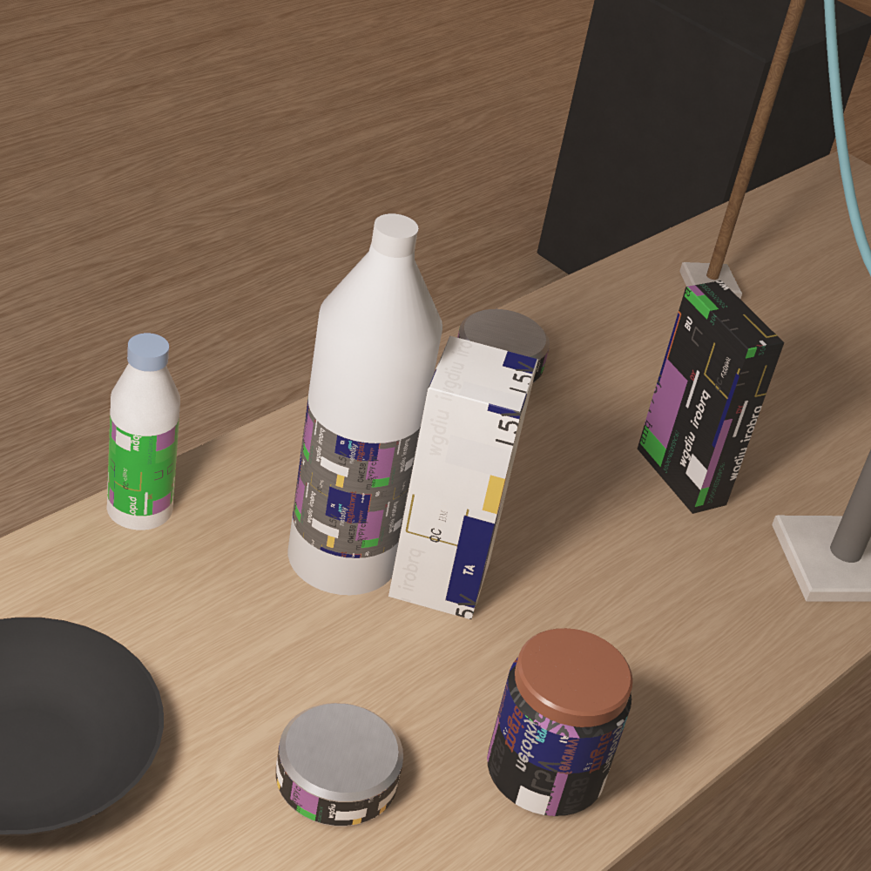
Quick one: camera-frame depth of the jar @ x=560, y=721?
The depth is 1.08 m.
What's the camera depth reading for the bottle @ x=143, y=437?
Its depth is about 1.24 m.
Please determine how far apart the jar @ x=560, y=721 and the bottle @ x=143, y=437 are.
It comes to 0.39 m.
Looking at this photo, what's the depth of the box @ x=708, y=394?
That's 1.36 m.
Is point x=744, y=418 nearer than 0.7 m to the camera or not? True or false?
false
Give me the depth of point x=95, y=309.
It's roughly 2.70 m from the lens.
